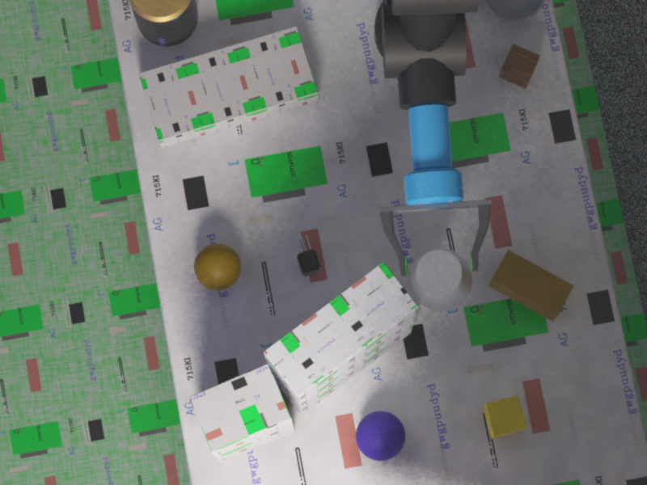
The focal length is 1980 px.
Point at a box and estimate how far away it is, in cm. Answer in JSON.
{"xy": [242, 414], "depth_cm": 211.5}
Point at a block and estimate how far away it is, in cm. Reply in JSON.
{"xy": [530, 285], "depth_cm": 225.7}
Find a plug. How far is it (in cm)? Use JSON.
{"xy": [307, 259], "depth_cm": 228.4}
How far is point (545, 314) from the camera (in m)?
2.287
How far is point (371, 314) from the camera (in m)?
2.088
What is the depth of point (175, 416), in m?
2.950
